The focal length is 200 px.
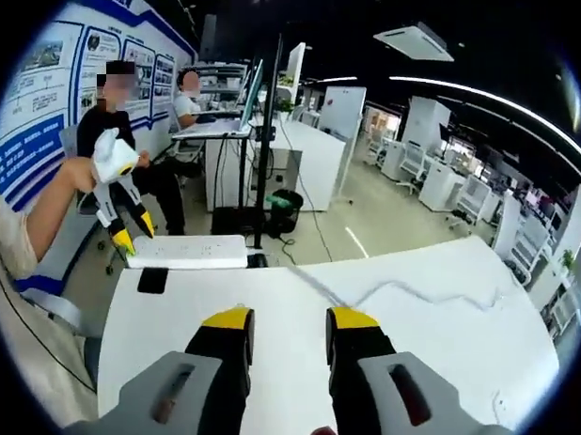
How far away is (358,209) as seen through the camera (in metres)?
2.233

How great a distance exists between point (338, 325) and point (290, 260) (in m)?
1.336

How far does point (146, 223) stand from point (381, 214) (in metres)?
2.369

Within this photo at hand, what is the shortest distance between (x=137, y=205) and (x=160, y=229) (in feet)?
4.662

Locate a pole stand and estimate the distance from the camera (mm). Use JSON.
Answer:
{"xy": [264, 142], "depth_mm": 761}

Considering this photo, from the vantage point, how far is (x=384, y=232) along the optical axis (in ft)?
6.233

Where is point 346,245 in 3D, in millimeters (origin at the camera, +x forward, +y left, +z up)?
(1629, -475, -239)

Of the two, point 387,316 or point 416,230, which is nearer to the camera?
point 387,316

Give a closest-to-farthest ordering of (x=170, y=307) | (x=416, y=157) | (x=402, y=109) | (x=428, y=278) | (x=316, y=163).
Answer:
1. (x=170, y=307)
2. (x=428, y=278)
3. (x=316, y=163)
4. (x=416, y=157)
5. (x=402, y=109)

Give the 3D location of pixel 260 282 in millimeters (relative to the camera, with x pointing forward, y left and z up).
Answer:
(295, 46, -101)

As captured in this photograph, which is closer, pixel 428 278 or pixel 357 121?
pixel 428 278

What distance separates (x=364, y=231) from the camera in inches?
73.21

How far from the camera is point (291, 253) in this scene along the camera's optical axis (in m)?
1.459

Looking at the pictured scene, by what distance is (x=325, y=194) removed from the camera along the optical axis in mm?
1950

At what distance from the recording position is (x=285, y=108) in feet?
8.374

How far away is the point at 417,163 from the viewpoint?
2877 mm

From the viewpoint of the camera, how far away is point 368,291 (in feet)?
1.006

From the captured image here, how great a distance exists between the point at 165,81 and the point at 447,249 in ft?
13.809

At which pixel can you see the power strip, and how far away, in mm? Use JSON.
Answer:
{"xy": [189, 252], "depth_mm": 299}
